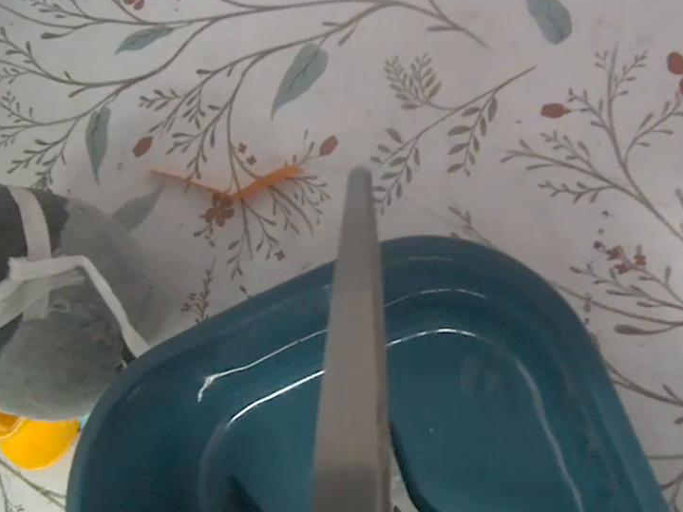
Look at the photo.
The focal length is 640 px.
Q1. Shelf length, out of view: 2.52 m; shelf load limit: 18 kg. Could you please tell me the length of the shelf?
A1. The shelf is 2.52 m long.

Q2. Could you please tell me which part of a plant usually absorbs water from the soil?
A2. The roots usually absorb water from the soil.

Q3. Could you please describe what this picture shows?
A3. A teal plastic container sits on a cloth with a botanical print, with a long grey bar in front of the camera, a rounded grey object with a pale strap at the left, and small orange and yellow items nearby.

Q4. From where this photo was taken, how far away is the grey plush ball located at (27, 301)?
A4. That's 215 millimeters.

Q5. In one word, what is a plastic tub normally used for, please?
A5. Holding

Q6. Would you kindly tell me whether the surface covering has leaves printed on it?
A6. Yes, it does.

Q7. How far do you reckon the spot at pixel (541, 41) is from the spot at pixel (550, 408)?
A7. 137 millimeters or so.

